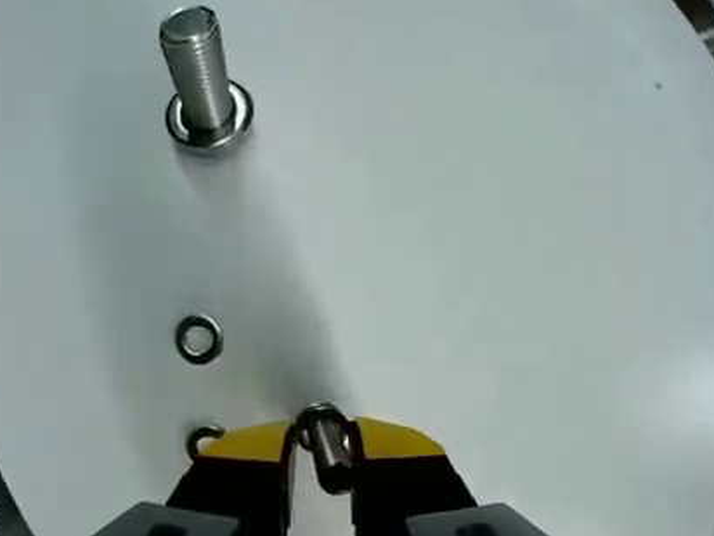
**How far is pixel (236, 106) from where the picture was taken in centimeters? Format: JSON**
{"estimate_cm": 13.2}

**Can you see whether pixel (564, 215) or pixel (264, 271) is farther from the camera? Format: JSON**
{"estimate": "pixel (564, 215)"}

**What distance separates pixel (435, 156) from the camera in centimeters? Format: JSON**
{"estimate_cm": 16.6}

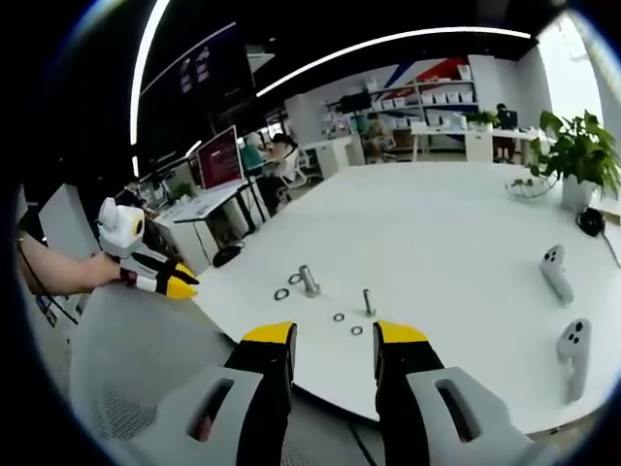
**How far is pixel (418, 106) from where the picture was taken in centimeters? Format: JSON**
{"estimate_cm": 415.7}

**Can you see whether pixel (156, 193) or pixel (420, 189) is farther from the camera? Format: JSON**
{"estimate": "pixel (156, 193)"}

**What distance separates pixel (352, 290) from the camera in centimeters? Format: JSON**
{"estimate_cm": 38.5}

